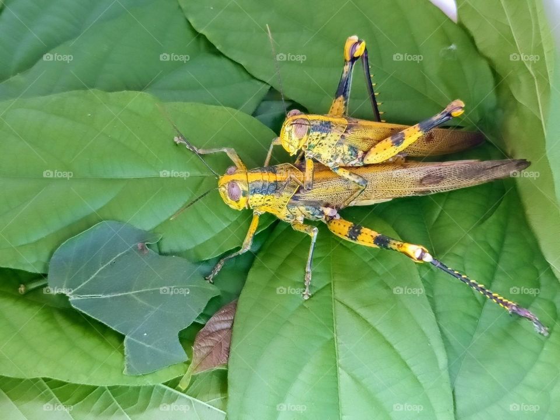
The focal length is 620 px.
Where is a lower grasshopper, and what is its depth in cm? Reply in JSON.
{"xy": [335, 197], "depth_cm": 15.6}
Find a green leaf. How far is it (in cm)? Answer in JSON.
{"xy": [131, 290], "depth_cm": 13.6}
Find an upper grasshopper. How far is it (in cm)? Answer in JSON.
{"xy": [363, 134], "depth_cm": 15.3}
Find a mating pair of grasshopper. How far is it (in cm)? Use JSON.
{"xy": [356, 173], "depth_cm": 15.6}
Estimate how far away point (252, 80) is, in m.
0.154
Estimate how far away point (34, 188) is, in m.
0.130
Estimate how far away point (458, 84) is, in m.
0.149
